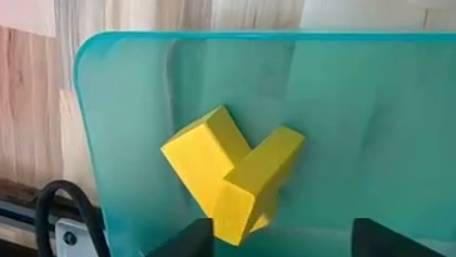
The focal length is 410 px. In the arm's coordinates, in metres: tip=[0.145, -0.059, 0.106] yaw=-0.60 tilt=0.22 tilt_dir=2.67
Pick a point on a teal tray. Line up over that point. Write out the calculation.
Teal tray: at (439, 152)
Spot straight below the gripper: (309, 124)
Error right in the picture ≈ 0.066 m
Error up in the picture ≈ -0.011 m
Picture right, in the arm's axes = (cos(yaw), sin(yaw)) = (cos(-0.60), sin(-0.60)) = (0.825, -0.565)
Picture up, in the arm's axes = (-sin(yaw), cos(yaw)) = (0.565, 0.825)
Move = error right × picture right + error up × picture up = 0.066 × (0.825, -0.565) + (-0.011) × (0.565, 0.825) = (0.048, -0.046) m
New position = tip + move = (0.145, -0.059) + (0.048, -0.046) = (0.193, -0.105) m
Length of the move = √(0.048² + (-0.046)²) = 0.066 m
Lined up already (within 0.02 m)? 0.066 ≥ 0.02, so no
